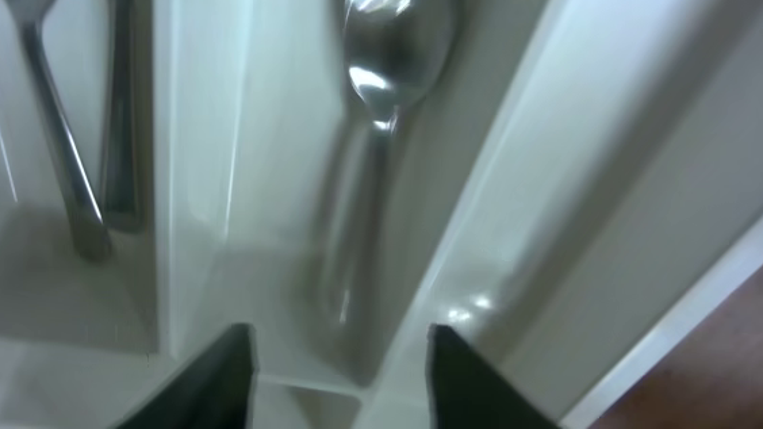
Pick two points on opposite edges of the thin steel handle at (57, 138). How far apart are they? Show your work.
Real size: about 11.4 cm
Edges: (21, 28), (97, 260)
Apparent size = sqrt((97 - 21)^2 + (260 - 28)^2) = 244 px
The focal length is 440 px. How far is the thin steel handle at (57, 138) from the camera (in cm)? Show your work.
Depth = focal length * real size / apparent size = 440 * 11.4 / 244 = 20.6 cm
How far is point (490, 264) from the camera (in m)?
0.233
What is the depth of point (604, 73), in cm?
17.2
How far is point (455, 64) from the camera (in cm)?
16.6
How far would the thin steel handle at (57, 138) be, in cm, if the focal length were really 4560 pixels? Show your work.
Depth = focal length * real size / apparent size = 4560 * 11.4 / 244 = 213.0 cm
